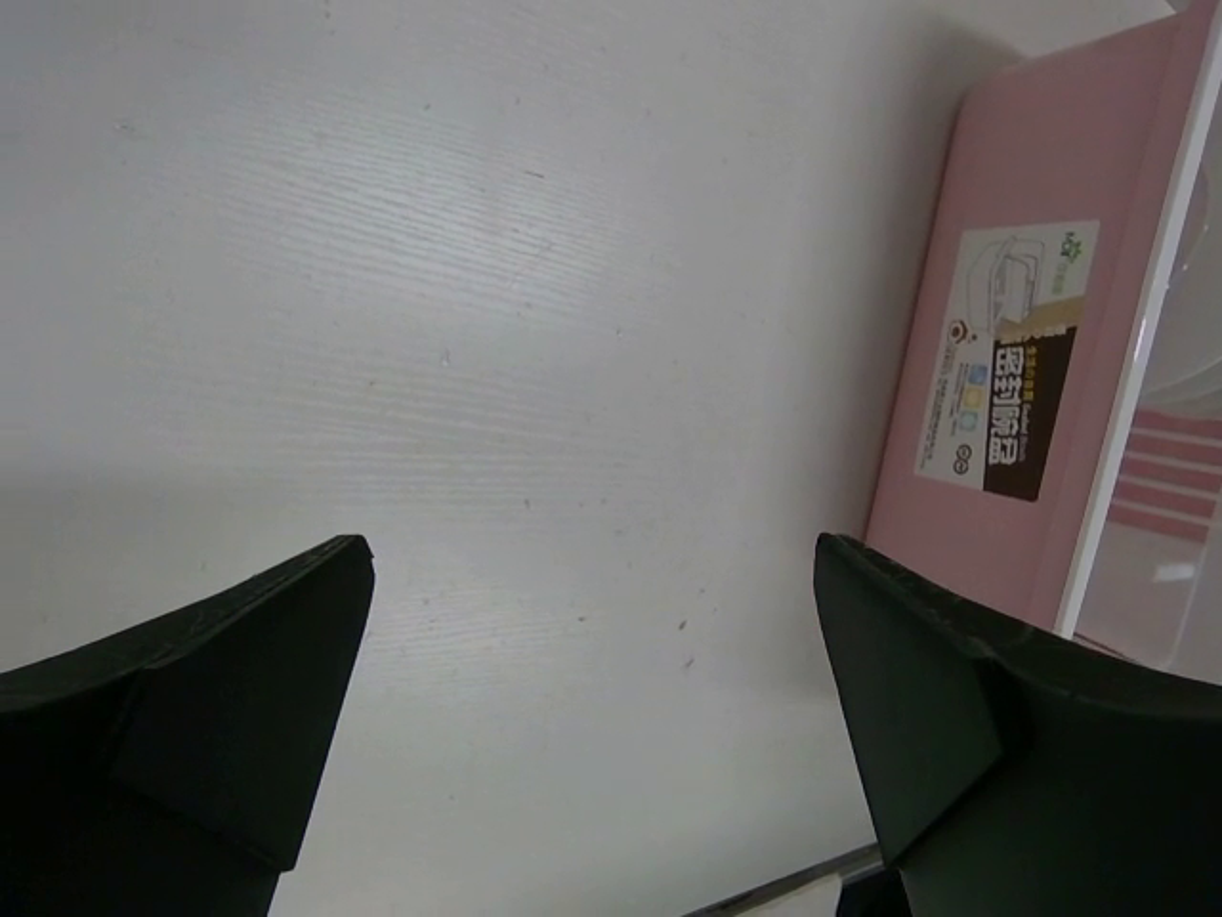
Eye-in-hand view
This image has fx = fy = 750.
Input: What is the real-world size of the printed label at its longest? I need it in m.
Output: approximately 0.147 m
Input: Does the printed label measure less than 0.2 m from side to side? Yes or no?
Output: yes
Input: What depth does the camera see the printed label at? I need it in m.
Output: approximately 0.413 m
